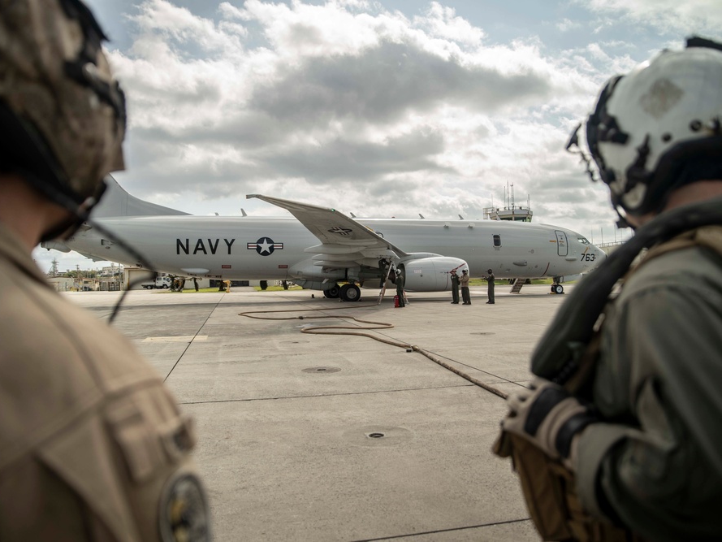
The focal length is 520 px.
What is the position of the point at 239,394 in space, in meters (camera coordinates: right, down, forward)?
(-1.19, 1.21, 5.06)

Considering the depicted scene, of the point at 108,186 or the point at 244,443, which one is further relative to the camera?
the point at 244,443

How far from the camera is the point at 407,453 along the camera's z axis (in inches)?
135

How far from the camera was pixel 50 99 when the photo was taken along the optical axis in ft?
2.72

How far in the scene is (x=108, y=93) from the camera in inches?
37.0

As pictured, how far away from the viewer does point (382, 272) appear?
1810 cm

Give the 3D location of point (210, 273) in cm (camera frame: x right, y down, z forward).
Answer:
(-525, 9, 1802)

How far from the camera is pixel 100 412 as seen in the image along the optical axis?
0.68 metres

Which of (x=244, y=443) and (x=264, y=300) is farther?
(x=264, y=300)

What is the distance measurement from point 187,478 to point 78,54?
2.39ft

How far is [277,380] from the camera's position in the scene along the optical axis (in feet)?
18.5

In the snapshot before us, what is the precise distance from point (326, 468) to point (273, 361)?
12.3ft

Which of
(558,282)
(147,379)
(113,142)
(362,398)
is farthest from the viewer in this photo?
(558,282)

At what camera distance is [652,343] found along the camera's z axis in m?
1.07

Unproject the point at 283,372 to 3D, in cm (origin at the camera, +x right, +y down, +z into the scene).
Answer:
(-91, 119, 608)

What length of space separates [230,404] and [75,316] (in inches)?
165

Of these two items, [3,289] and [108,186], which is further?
[108,186]

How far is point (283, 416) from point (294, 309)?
1127 cm

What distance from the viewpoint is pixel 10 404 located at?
2.06ft

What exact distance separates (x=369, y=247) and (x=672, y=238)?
1617 cm

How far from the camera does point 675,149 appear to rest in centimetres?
139

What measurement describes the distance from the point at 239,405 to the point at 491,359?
3.38m

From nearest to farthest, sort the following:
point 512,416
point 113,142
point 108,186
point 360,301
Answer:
point 113,142
point 108,186
point 512,416
point 360,301
